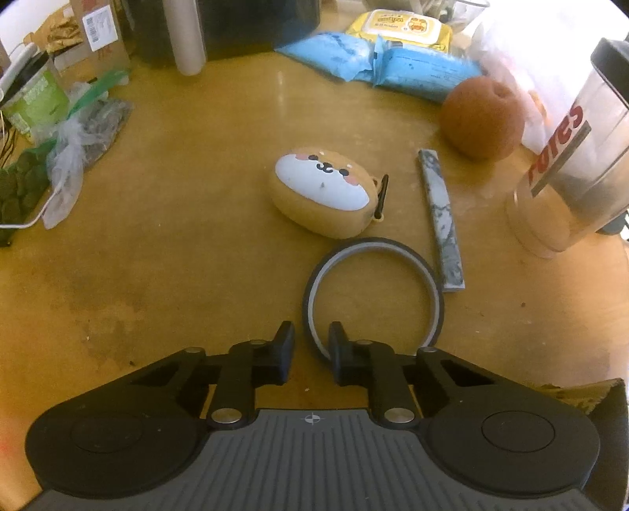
In three-dimensional space, how far apart are pixel (x=315, y=199) and pixel (x=224, y=376)?
It's about 108 millimetres.

Assess if pixel (x=484, y=140) is at a larger distance from the camera than pixel (x=315, y=199). Answer yes or no.
yes

Is pixel (x=440, y=176) out past 300 millimetres from the camera? Answer yes or no.
no

What's the depth of pixel (x=447, y=70) in this frame?
Looks like 226 millimetres.

